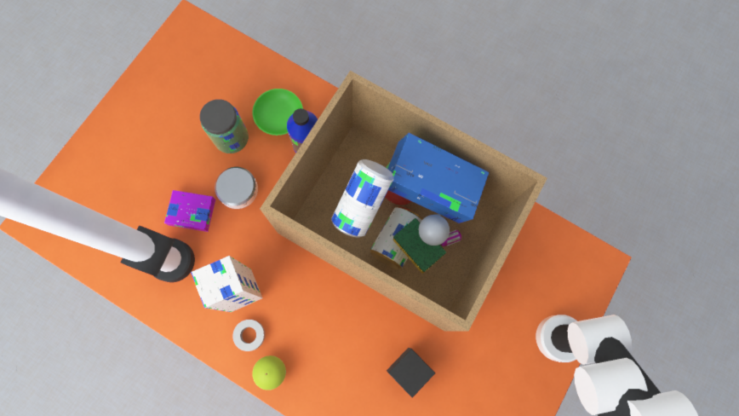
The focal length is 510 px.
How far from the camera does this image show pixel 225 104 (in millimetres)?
1011

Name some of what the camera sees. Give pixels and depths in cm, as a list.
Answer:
- bowl (275, 110): 113.7 cm
- jar (224, 126): 100.0 cm
- box (226, 285): 85.7 cm

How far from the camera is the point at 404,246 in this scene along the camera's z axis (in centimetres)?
96.4

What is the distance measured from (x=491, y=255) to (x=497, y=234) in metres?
0.08

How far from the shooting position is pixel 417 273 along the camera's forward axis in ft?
3.49

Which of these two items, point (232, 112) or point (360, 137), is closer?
point (232, 112)

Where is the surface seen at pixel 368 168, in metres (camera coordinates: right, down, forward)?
(-0.002, -0.065, 0.836)

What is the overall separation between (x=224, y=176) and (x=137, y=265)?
26.6 centimetres

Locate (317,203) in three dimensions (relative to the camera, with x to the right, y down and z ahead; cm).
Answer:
(-11.0, -1.0, 109.1)

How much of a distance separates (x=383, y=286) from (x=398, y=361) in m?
0.16

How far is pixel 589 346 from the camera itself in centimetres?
83.1

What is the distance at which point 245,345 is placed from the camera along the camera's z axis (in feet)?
3.29

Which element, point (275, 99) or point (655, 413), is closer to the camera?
point (655, 413)

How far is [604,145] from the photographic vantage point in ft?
6.10

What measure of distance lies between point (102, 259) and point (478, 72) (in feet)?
4.68

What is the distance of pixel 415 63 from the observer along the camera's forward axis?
75.34 inches

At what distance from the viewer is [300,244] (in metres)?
1.03

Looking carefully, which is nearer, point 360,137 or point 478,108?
point 360,137
